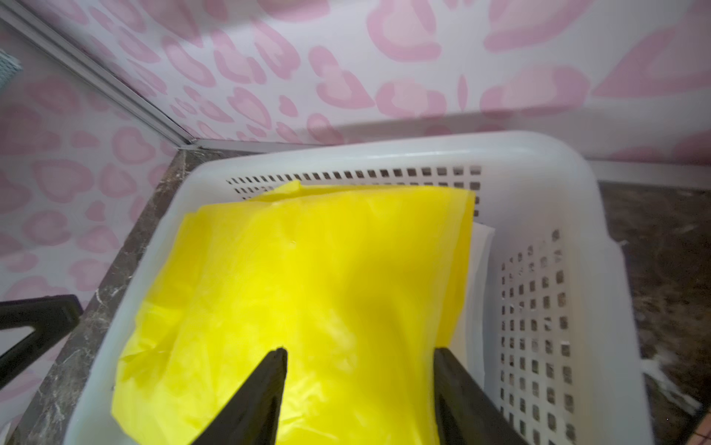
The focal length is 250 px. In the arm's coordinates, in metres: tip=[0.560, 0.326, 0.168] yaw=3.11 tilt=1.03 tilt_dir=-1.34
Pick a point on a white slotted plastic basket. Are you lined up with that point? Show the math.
White slotted plastic basket: at (564, 386)
Going straight down, the gripper lands at: (372, 366)
Gap right in the picture ≈ 0.078 m
Gap up in the picture ≈ -0.007 m
Picture right, in the arm's axes = (cos(yaw), sin(yaw)) = (cos(3.11), sin(3.11)) = (-1.000, 0.032)
Picture up, in the arm's axes = (-sin(yaw), cos(yaw)) = (-0.032, -1.000)
Move = gap right * picture right + gap up * picture up = 0.078 * (-1.000, 0.032) + (-0.007) * (-0.032, -1.000) = (-0.078, 0.009) m
Goal = tip + move = (0.560, 0.326) + (-0.078, 0.009) = (0.482, 0.335) m
Length of the move = sqrt((-0.078)^2 + 0.009^2) = 0.079 m
Lined up (within 0.02 m)? 0.079 >= 0.02, so no
